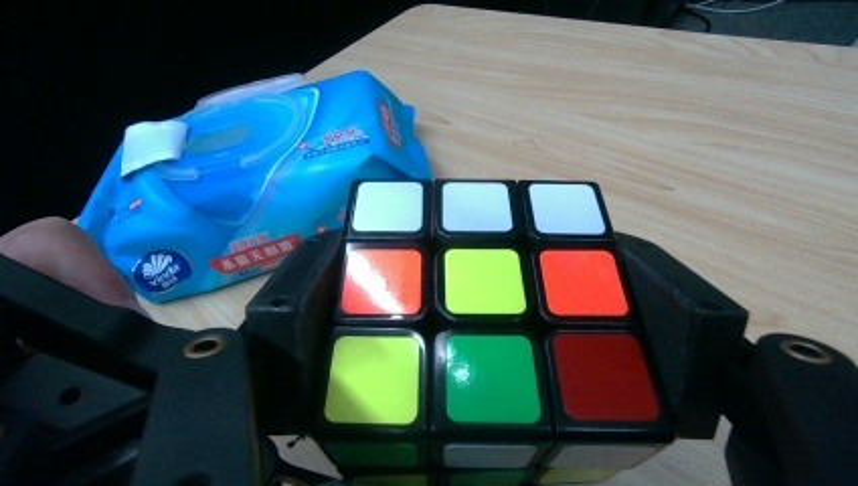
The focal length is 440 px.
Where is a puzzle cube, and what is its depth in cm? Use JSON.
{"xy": [484, 312], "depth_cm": 7.0}
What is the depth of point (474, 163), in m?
0.320
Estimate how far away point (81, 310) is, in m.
0.078
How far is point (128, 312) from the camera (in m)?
0.082
